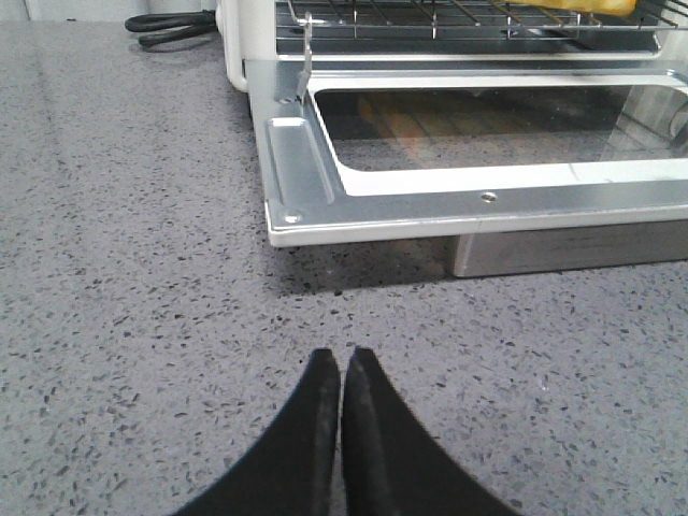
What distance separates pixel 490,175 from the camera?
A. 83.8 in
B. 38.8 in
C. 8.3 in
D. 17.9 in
C. 8.3 in
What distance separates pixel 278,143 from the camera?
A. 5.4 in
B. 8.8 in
B. 8.8 in
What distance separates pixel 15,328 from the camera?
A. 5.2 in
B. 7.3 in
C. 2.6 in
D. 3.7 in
B. 7.3 in
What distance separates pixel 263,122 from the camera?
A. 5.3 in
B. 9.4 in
B. 9.4 in
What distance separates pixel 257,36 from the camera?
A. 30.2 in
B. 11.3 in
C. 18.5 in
B. 11.3 in
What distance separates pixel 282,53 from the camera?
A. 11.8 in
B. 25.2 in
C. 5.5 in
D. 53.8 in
A. 11.8 in
